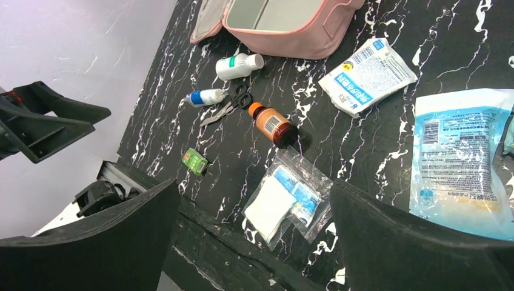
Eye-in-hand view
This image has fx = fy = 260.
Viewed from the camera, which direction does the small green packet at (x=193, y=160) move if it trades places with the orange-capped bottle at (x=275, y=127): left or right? right
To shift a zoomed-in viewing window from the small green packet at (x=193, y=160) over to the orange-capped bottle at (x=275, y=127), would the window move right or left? right
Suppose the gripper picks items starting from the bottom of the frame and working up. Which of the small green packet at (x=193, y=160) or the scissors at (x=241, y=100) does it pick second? the scissors
